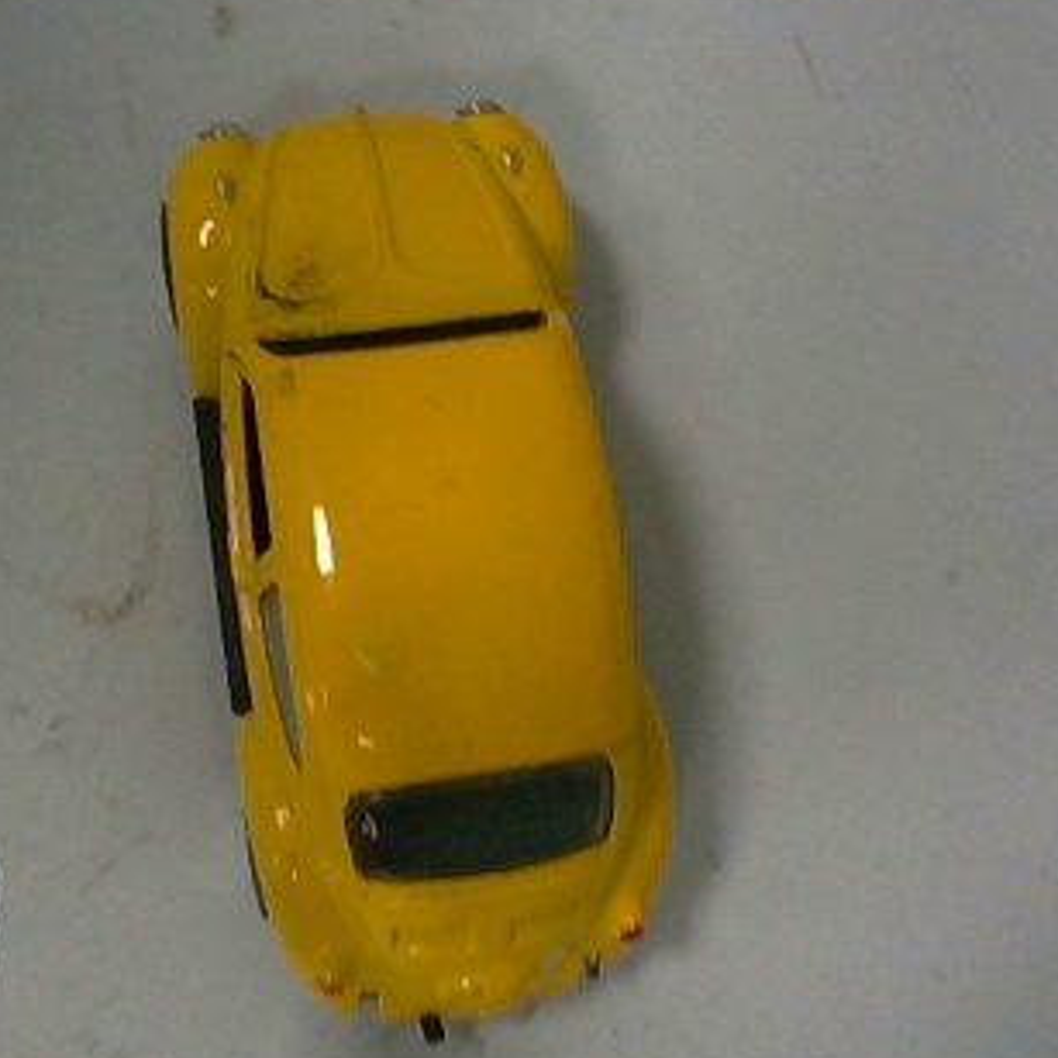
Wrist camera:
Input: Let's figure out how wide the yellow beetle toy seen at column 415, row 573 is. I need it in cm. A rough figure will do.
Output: 4 cm.
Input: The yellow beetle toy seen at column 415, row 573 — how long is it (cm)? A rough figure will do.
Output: 10 cm.
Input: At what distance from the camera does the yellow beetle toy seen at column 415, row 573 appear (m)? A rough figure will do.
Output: 0.13 m.
